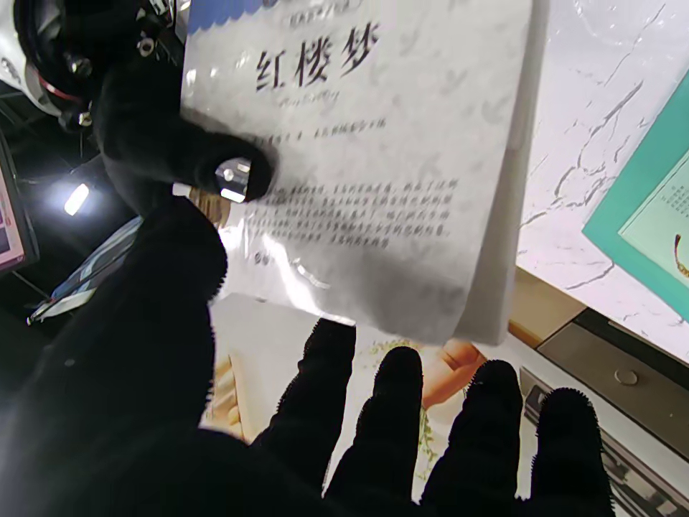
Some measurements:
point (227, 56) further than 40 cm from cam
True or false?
false

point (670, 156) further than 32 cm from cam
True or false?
false

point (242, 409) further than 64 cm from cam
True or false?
true

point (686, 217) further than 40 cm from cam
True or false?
false

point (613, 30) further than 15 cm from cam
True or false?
true

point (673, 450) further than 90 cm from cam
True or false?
false

